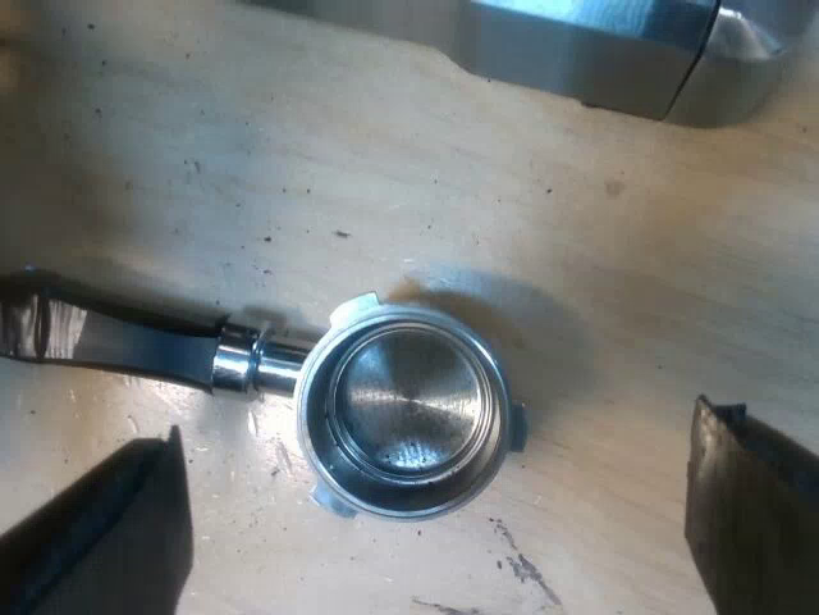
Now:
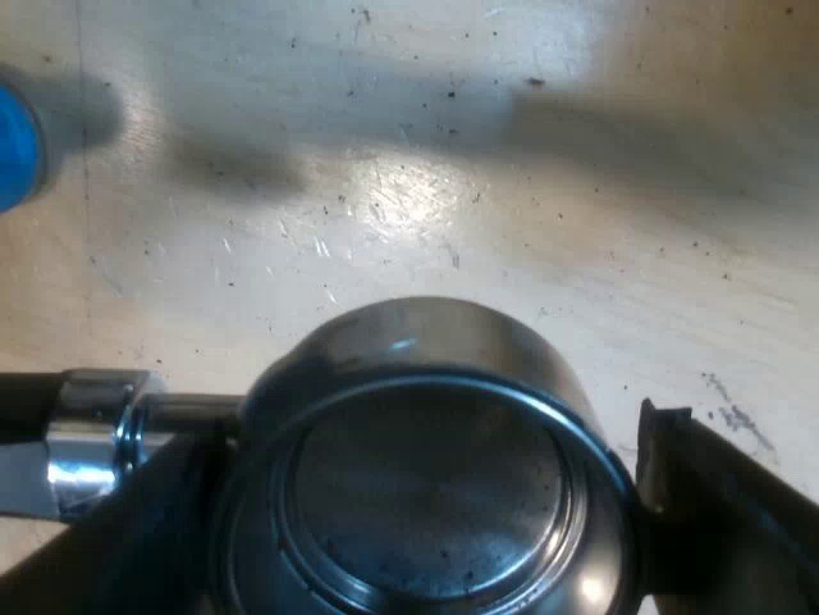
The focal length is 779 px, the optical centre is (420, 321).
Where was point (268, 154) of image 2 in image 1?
[87, 280]
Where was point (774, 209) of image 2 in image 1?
[545, 356]
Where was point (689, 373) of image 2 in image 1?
[477, 518]
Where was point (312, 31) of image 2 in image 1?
[145, 172]
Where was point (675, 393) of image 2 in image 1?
[463, 538]
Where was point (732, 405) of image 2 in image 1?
[519, 554]
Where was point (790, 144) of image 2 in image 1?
[554, 298]
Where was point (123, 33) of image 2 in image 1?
out of view
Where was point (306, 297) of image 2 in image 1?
[106, 427]
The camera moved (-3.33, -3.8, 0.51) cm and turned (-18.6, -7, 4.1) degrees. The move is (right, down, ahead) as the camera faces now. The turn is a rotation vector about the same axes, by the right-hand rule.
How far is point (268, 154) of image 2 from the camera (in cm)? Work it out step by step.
Match in image 1: (87, 280)
Lens distortion: small
Corrected for the turn = (87, 280) rotated by (18.6, 7, -4.1) degrees = (166, 42)
Shift in y = 42 - 154 = -112 px
Pixels from centre = 42 - 321 = -279 px
Depth = (focal length · move down - pixels from centre · move ahead) / shift = (779 · (-3.8) - (-279) · 0.51) / (-112) = (-2960.2 - (-142.29)) / (-112) = -2817.91 / (-112) = 25.2 cm
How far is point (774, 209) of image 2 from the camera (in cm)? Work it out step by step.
Match in image 1: (545, 356)
Lens distortion: small
Corrected for the turn = (545, 356) rotated by (18.6, 7, -4.1) degrees = (646, 81)
Shift in x = 646 - 774 = -128 px
Pixels from centre = 646 - 420 = 226 px
Depth = (focal length · move right - pixels from centre · move ahead) / shift = (779 · (-3.33) - 226 · 0.51) / (-128) = (-2594.07 - 115.26) / (-128) = -2709.33 / (-128) = 21.2 cm
